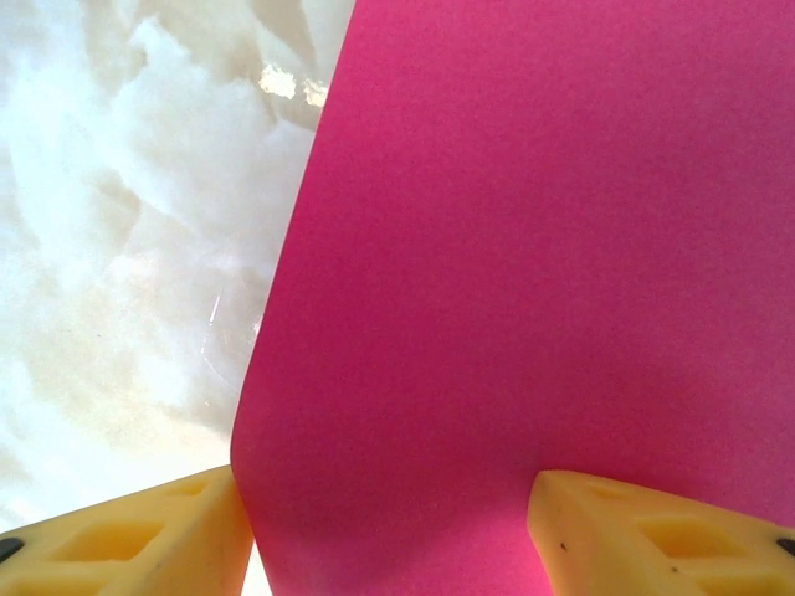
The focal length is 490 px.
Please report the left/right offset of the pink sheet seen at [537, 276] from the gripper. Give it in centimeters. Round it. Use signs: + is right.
+2

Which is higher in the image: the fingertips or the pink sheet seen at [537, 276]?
the pink sheet seen at [537, 276]

